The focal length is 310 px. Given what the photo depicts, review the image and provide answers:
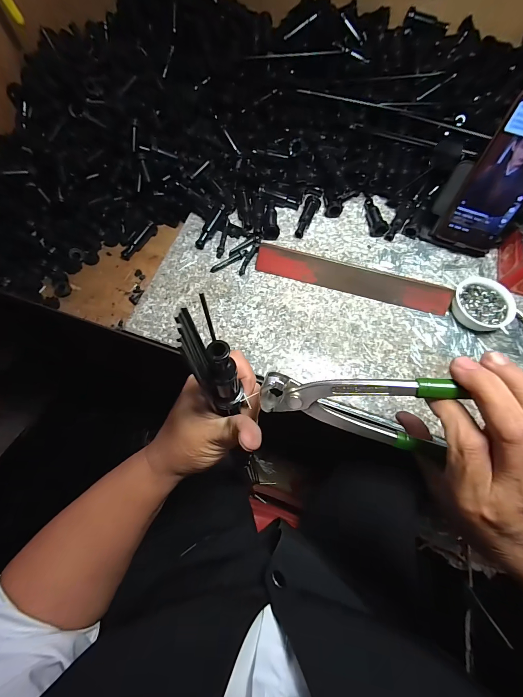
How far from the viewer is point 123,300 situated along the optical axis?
43.0cm

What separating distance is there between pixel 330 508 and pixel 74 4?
0.855 meters

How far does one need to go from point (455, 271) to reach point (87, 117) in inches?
21.97

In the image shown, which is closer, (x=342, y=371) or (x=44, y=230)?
(x=342, y=371)

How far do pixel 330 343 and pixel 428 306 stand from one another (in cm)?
14.7

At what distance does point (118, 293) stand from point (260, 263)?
0.206 m

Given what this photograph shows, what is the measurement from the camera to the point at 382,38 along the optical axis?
0.472 meters

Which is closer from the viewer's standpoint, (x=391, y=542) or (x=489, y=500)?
(x=489, y=500)

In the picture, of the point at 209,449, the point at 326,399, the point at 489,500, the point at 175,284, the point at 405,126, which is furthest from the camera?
the point at 405,126

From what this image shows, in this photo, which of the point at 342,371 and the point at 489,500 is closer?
the point at 489,500

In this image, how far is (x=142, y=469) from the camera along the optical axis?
0.802 ft

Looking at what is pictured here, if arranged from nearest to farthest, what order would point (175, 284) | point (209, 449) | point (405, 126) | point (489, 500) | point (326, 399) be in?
point (489, 500)
point (209, 449)
point (326, 399)
point (175, 284)
point (405, 126)

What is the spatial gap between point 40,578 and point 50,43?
0.630 m

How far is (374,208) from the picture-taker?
1.537ft

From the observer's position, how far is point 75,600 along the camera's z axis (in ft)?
0.789

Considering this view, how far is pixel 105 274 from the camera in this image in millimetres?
449

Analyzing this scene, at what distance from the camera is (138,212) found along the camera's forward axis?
0.471m

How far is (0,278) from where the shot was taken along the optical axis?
423 mm

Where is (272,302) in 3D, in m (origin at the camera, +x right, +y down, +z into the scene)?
(0.015, -0.061, 0.409)

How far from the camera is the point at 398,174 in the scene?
0.462 meters

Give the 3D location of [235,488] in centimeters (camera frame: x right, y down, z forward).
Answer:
(-4.2, 22.4, 49.0)

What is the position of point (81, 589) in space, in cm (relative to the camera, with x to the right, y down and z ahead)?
(-14.1, 19.0, 24.2)

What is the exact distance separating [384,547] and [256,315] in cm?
36.2
